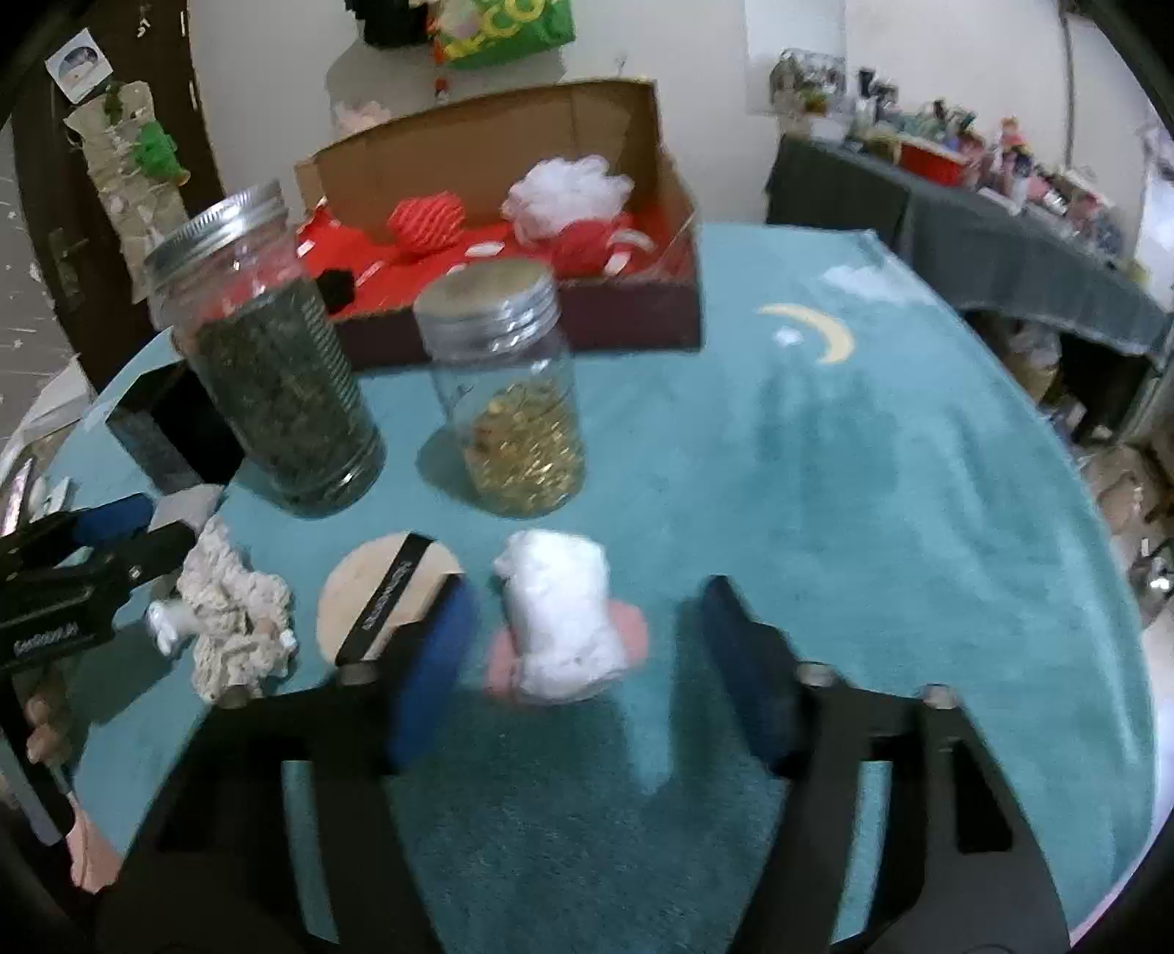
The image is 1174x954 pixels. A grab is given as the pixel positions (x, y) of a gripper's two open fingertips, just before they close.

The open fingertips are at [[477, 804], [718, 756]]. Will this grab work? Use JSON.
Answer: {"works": false, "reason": "misses"}

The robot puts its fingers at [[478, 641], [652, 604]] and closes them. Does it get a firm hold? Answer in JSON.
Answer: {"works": true}

